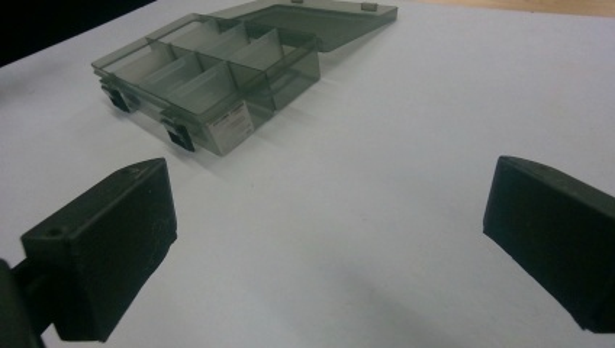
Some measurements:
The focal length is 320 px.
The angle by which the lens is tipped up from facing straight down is 44°.
